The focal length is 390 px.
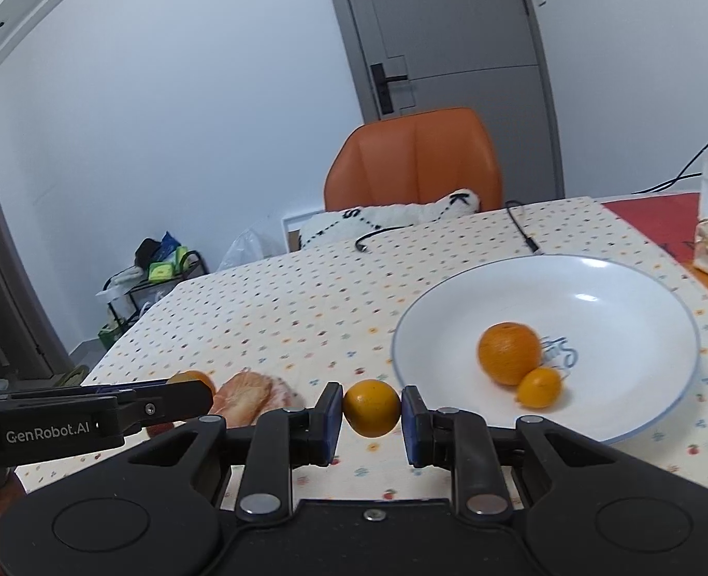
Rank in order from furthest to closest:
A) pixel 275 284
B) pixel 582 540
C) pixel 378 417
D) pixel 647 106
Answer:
pixel 647 106 > pixel 275 284 > pixel 378 417 > pixel 582 540

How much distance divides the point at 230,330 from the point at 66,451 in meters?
0.338

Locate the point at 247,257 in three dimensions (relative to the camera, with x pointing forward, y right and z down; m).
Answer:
(1.696, -0.477, -0.136)

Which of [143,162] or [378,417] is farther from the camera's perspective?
[143,162]

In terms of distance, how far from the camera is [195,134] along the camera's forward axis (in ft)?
5.620

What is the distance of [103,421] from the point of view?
4.33 inches

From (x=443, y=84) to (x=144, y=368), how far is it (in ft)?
5.338

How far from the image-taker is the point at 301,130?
1682mm

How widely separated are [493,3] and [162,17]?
1.604m

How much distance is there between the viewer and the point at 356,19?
1.418 metres

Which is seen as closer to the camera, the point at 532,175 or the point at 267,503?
the point at 267,503

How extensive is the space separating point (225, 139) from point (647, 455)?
1.937 metres

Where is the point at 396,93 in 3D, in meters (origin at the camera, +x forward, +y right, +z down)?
(1.557, 0.180, -0.865)

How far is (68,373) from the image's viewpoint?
2.184m

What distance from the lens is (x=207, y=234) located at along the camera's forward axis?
194.0cm

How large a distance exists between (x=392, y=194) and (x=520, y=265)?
2.411 feet

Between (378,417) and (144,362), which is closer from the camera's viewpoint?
(378,417)

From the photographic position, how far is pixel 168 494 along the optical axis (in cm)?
5.4

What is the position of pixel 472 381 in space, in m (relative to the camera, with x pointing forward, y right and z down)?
(0.250, 0.080, 0.063)

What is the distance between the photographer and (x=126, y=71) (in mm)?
1566

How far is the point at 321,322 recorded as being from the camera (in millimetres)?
390

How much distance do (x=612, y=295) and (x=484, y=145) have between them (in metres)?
0.649

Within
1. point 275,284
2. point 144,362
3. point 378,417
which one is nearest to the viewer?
point 378,417
